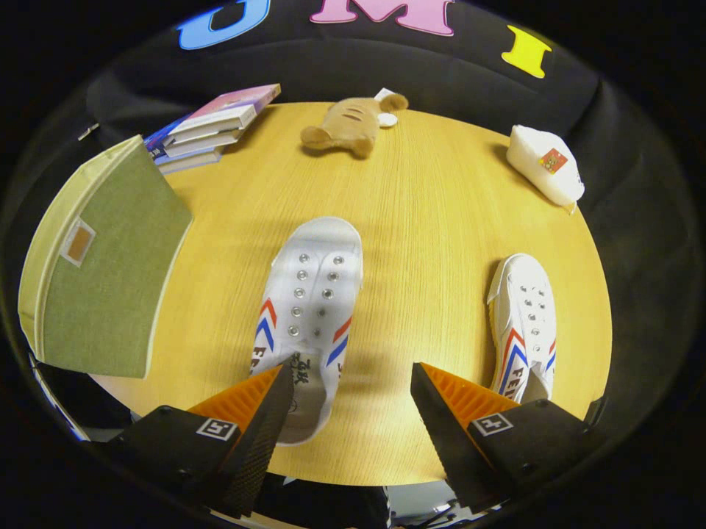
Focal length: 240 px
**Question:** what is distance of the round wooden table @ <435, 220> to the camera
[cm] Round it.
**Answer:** 30

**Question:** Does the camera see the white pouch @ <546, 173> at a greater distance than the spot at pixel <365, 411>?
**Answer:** yep

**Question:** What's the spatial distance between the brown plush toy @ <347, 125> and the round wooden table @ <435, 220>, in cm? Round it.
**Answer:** 22

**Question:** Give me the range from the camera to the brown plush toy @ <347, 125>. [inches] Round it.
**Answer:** 13

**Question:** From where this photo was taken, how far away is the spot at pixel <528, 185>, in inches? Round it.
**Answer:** 14

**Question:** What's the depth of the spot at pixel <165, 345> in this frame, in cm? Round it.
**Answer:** 20

